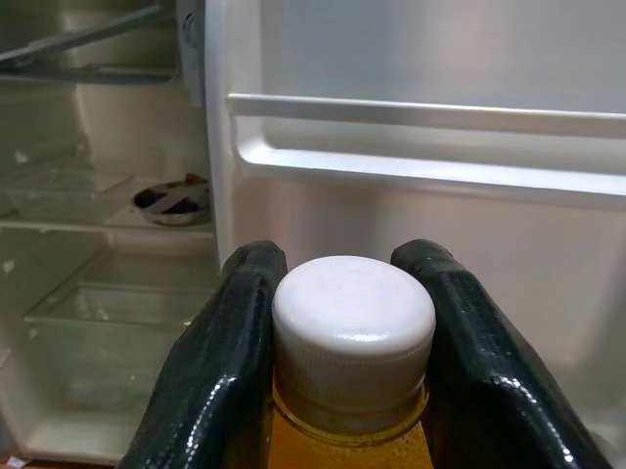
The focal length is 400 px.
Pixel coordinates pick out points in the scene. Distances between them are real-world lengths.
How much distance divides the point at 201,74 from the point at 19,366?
0.676 m

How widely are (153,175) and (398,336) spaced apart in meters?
0.851

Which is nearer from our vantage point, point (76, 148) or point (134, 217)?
point (134, 217)

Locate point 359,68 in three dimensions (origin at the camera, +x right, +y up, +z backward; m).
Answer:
(0.034, 0.117, -0.285)

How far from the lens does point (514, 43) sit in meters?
0.257

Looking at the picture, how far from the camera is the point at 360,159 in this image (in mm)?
275

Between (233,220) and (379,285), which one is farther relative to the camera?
(233,220)

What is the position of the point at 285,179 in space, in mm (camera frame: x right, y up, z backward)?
(-20, 38, -289)

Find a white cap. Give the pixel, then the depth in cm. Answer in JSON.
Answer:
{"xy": [353, 318], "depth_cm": 6.4}

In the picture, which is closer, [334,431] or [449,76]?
[334,431]

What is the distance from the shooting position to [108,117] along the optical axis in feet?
2.589

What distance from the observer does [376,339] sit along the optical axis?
0.198 ft

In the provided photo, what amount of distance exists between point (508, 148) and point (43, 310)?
0.789 metres

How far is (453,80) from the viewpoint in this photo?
0.900 ft

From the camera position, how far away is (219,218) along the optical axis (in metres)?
0.308

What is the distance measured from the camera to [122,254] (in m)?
0.910

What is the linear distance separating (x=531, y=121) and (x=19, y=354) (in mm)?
813

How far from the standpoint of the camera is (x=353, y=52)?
0.921 ft
